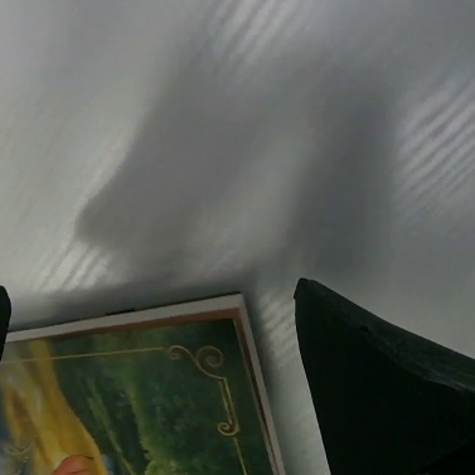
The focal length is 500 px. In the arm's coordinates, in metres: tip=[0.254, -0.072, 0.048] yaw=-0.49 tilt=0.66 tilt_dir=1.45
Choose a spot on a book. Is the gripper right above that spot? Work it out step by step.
Book: at (127, 422)
Where the gripper would land: (170, 271)
Offset right in the image ~ -0.011 m
Offset up in the image ~ -0.051 m
Image right, in the arm's axes = (cos(yaw), sin(yaw)) = (cos(-0.49), sin(-0.49)) = (0.882, -0.471)
Image up, in the arm's axes = (-sin(yaw), cos(yaw)) = (0.471, 0.882)
Move = offset right * image right + offset up * image up = -0.011 * (0.882, -0.471) + (-0.051) * (0.471, 0.882) = (-0.034, -0.040) m
Target = tip + move = (0.254, -0.072) + (-0.034, -0.040) = (0.220, -0.112) m
Distance to move = sqrt((-0.034)**2 + (-0.040)**2) = 0.052 m
Lined up (within 0.02 m)? 0.052 >= 0.02, so no
